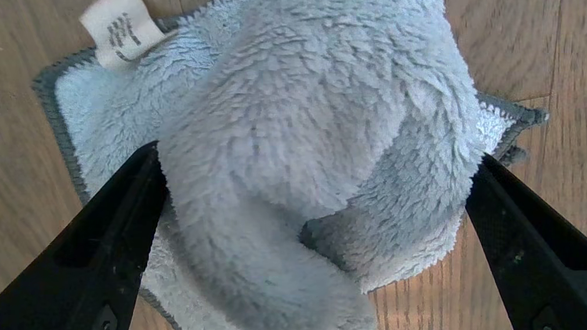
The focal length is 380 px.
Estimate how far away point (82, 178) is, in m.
0.13
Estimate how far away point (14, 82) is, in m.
0.12
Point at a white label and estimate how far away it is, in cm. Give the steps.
Pixel: (121, 24)
Edges: (96, 48), (145, 6)
Size in pixels = sqrt((145 - 96)^2 + (48 - 6)^2) = 65 px
Actual size ≈ 2.0 cm
Depth = focal length * actual size / size in pixels = 380 * 2.0 / 65 = 11.7 cm
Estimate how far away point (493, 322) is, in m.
0.19
